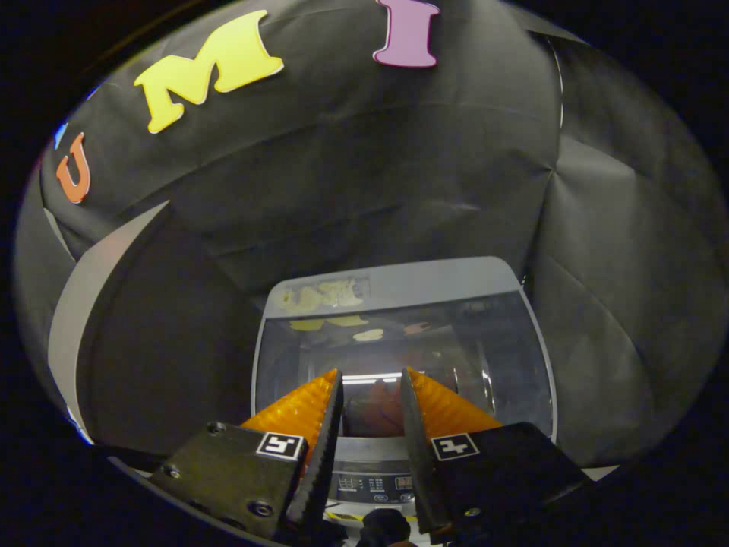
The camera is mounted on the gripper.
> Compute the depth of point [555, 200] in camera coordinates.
44.7 cm from the camera.
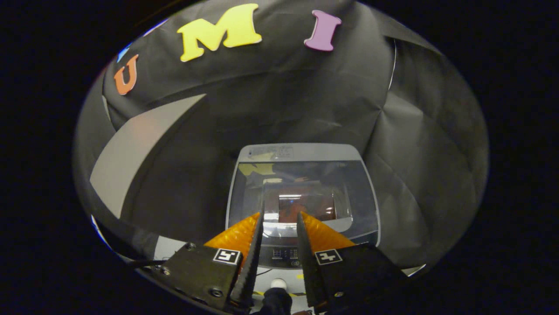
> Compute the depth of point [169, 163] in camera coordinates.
15.7 cm from the camera.
